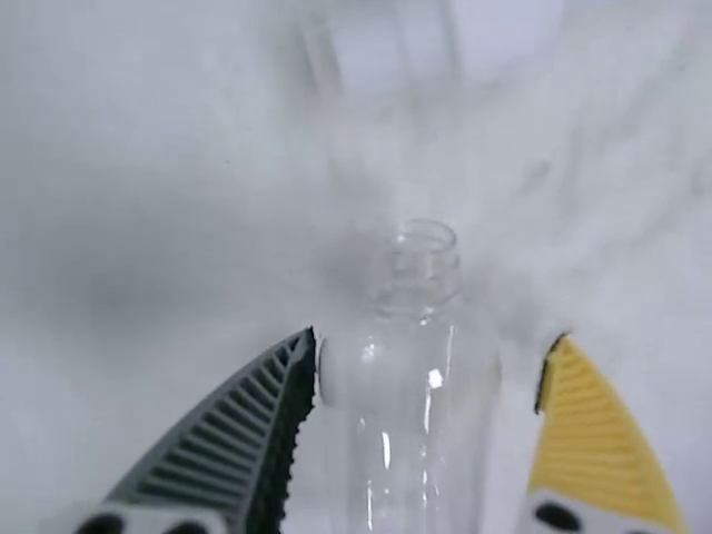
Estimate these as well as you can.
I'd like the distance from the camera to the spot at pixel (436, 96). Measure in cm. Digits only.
11
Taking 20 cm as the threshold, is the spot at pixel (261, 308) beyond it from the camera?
no
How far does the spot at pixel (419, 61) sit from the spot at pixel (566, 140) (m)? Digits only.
0.04
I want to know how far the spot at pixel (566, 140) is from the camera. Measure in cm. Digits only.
11
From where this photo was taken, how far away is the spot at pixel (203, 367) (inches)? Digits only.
6
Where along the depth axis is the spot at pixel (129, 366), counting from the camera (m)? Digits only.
0.14
